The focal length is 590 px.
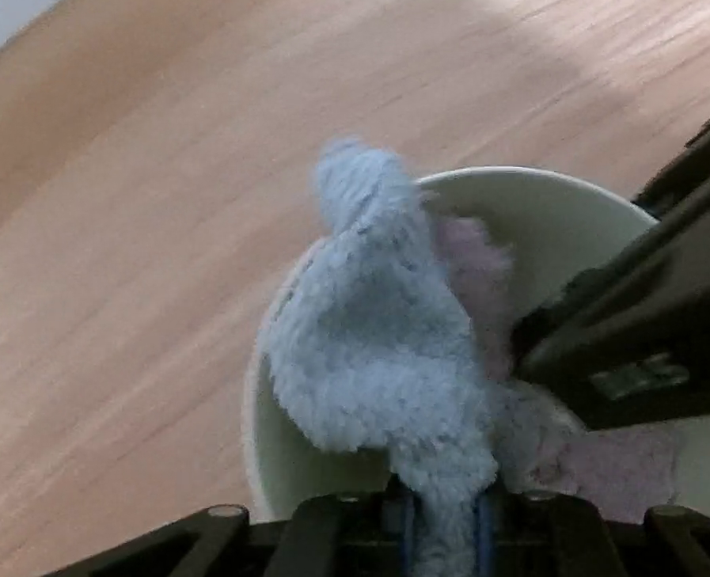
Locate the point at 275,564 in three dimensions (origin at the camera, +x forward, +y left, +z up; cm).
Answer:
(7.6, 1.2, -3.8)

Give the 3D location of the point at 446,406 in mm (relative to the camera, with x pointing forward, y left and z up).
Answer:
(109, -17, -22)

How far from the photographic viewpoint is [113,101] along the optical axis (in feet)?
0.813

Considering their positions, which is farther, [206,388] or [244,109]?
[244,109]

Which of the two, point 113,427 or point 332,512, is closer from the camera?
point 332,512

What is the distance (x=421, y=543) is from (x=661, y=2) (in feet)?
0.832

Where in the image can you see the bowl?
(613, 229)

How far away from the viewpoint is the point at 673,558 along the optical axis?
70 millimetres

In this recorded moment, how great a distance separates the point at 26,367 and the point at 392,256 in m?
0.178

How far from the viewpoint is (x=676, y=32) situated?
0.724 feet

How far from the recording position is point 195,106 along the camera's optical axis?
0.238 m

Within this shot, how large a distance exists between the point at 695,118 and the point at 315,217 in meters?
0.158

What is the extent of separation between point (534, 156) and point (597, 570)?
170mm

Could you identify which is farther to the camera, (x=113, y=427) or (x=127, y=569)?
(x=113, y=427)

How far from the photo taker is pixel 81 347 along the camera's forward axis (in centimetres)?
21.4

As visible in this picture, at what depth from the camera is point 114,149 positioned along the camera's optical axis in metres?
0.239

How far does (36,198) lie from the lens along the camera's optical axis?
23.9 cm

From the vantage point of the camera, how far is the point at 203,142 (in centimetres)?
23.2
